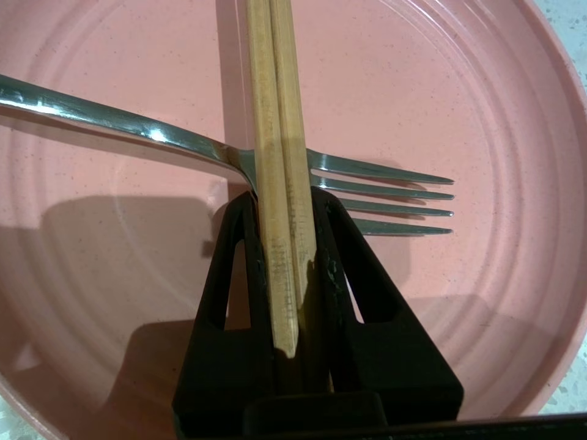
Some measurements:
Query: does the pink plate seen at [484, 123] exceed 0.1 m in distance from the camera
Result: Yes.
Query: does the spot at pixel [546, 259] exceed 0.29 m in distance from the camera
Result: No.
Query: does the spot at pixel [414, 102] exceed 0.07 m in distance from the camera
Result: Yes.
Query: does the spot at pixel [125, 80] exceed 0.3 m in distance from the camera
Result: No.
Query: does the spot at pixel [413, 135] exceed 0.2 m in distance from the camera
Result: No.
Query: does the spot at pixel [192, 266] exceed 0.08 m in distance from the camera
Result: Yes.
